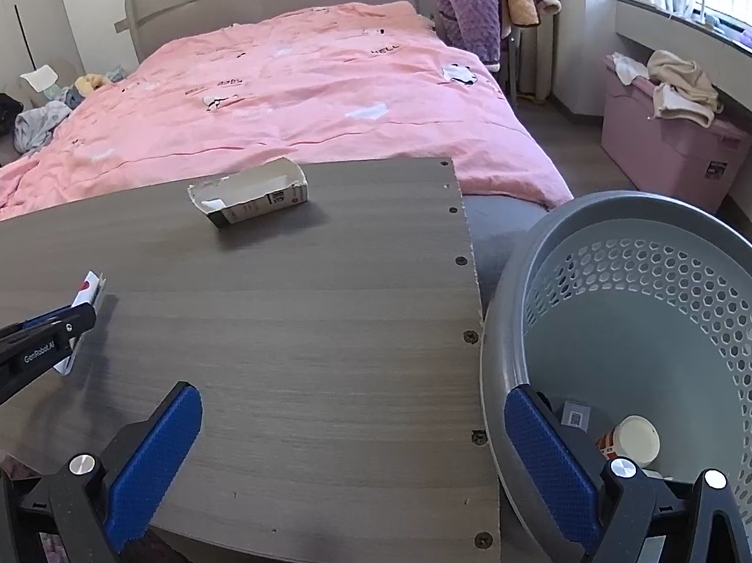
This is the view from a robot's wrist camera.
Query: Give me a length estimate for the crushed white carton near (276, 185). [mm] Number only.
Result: 82
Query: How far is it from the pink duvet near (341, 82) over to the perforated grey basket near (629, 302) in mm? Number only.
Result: 698
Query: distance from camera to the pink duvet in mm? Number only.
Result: 733
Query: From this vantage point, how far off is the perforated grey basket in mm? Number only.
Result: 260
